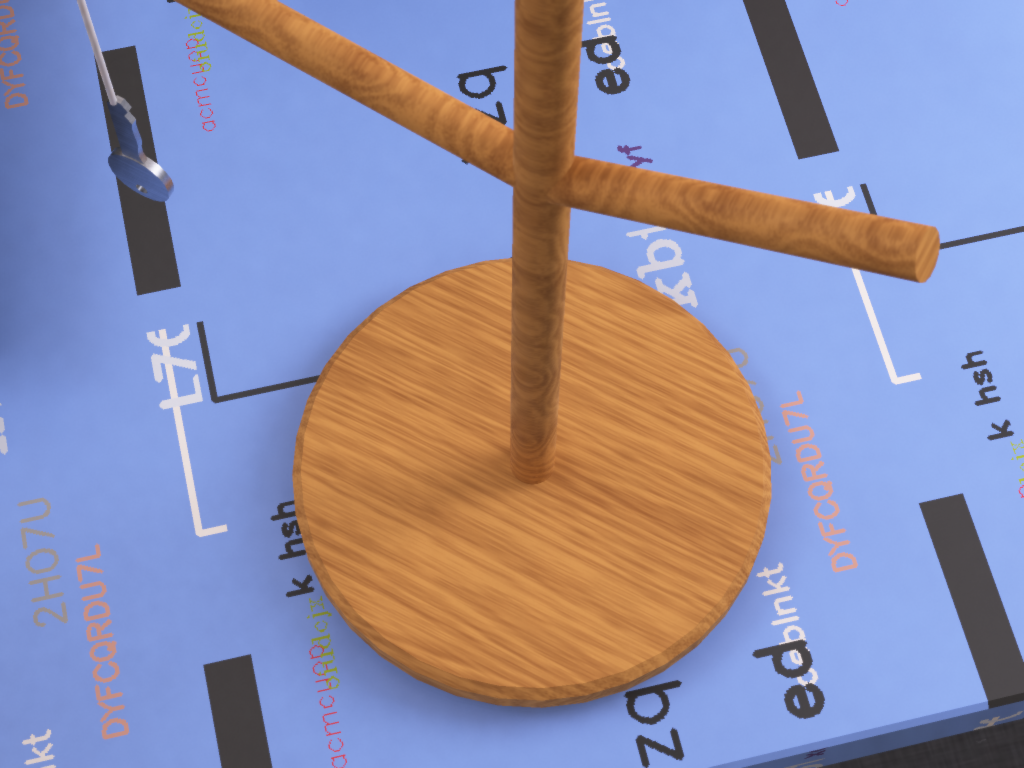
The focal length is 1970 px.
[request] Let me know the depth of the point at [618, 658]. [millimeters]
[reply] 599 millimeters
[request] The key at [134, 158] from the point at [742, 506], distance (millimeters)?
[reply] 215 millimeters
[request] How much more depth does the key at [134, 158] have than the point at [247, 31] (millimeters)?
[reply] 111 millimeters
[request] I want to know how far the point at [356, 698] is from the camera. [millimeters]
[reply] 608 millimeters
[request] how far away is the point at [147, 155] from the camera in this shot
[millimeters]
[reply] 690 millimeters
[request] Where along the depth axis is the point at [742, 506], counting from the camera (millimeters)?
[reply] 620 millimeters
[request] Distance of the point at [930, 515] from the lens (millimeters)?
[reply] 634 millimeters
